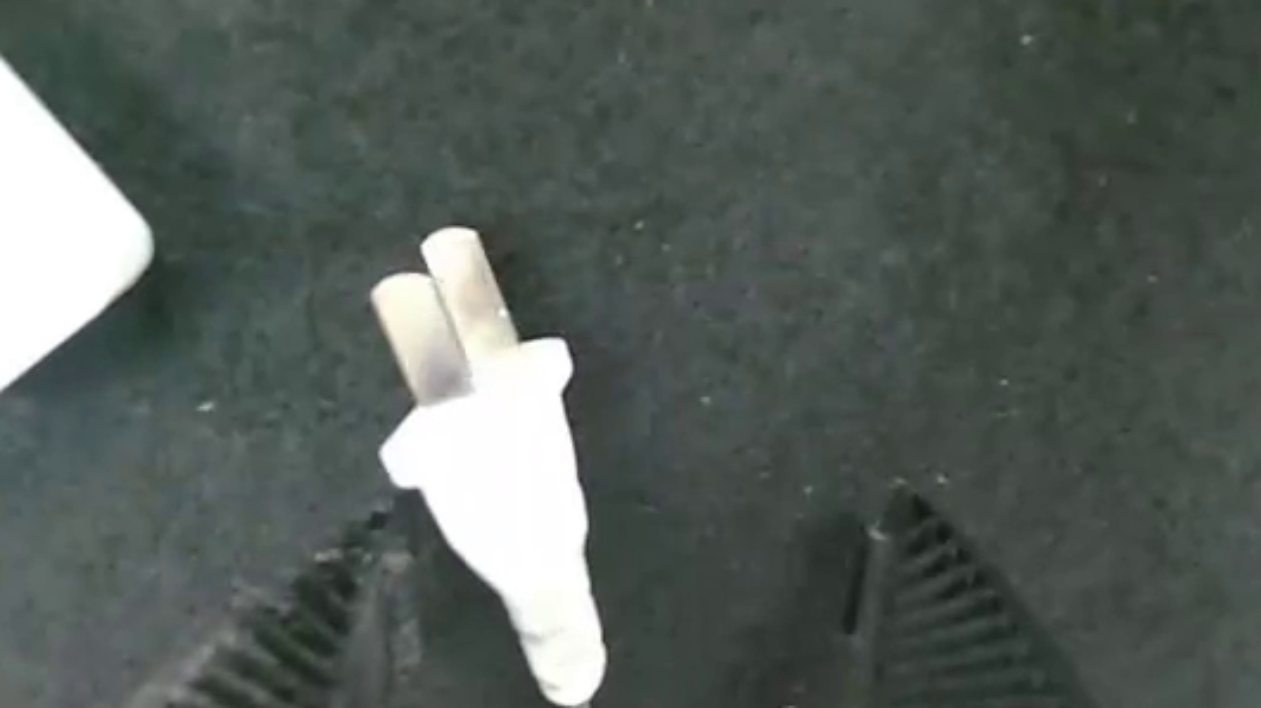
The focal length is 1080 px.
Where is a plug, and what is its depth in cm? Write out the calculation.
Position in the image: (497, 471)
Edges: (394, 481), (575, 460)
Size in the image = sqrt((575 - 394)^2 + (481 - 460)^2) = 182 px
Actual size: about 1.9 cm
Distance from the camera = focal length * actual size / size in the image = 1080 * 1.9 / 182 = 11.3 cm
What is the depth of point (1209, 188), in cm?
12.7
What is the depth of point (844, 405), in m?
0.129
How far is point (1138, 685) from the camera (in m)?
0.155
